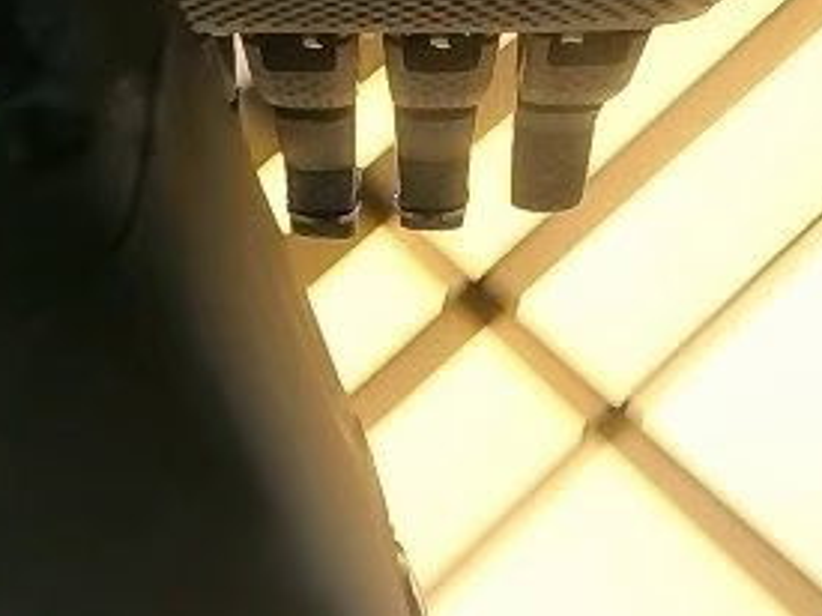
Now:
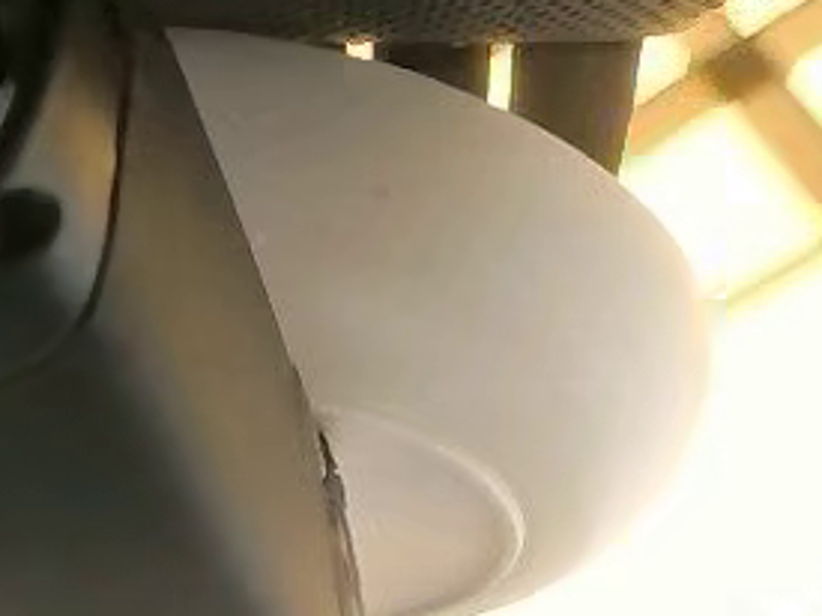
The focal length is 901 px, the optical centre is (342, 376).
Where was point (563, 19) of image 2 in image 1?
on the gripper
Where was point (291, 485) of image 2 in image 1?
moved
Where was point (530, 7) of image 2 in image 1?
on the gripper
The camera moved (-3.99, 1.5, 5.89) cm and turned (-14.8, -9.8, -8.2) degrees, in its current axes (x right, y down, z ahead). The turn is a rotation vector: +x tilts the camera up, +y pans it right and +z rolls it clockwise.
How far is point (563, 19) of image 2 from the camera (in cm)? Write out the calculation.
In image 1: it moves with the camera, so can't triangulate
Estimated depth ≈ 7.6 cm
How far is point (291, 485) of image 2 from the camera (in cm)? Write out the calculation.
In image 1: it moved, so can't triangulate
Estimated depth ≈ 8.7 cm
